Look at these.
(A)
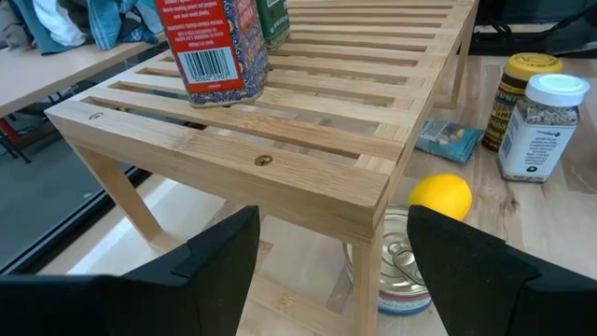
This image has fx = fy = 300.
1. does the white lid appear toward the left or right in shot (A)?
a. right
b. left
a
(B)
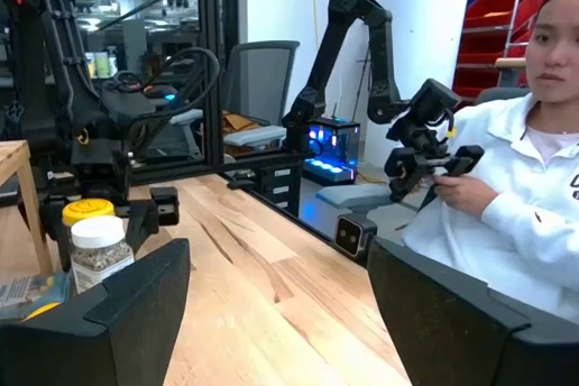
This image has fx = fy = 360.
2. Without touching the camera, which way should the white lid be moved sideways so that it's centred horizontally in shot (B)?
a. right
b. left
a
